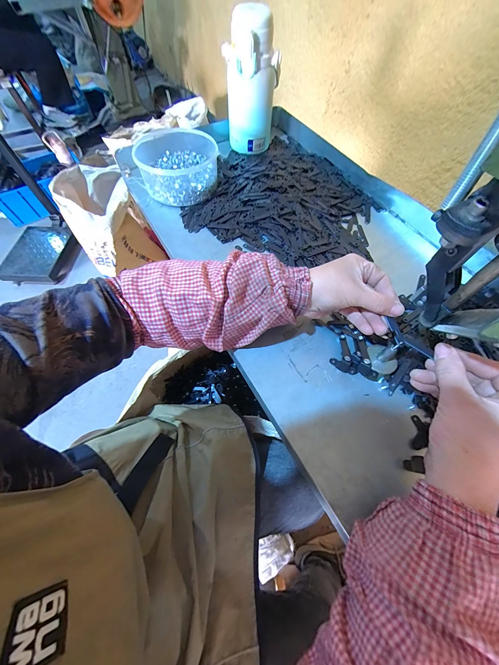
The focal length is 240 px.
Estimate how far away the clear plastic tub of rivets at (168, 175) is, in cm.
47.6
